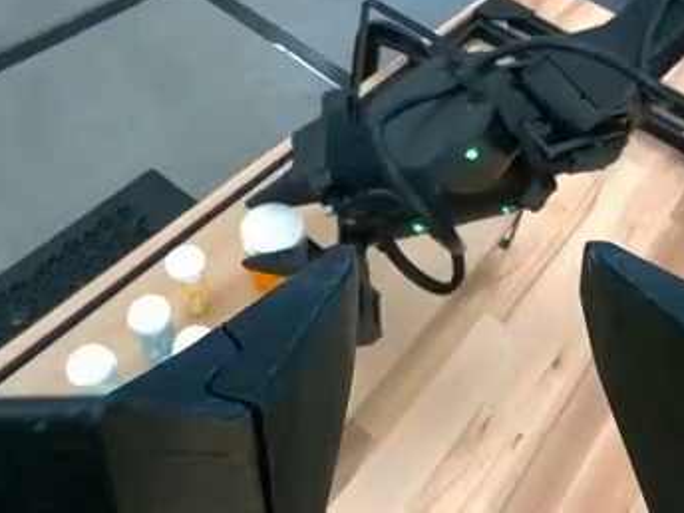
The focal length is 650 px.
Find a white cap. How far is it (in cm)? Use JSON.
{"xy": [273, 227], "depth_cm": 46.9}
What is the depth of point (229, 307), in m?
0.50
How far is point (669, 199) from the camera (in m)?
0.69
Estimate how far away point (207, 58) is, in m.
1.95
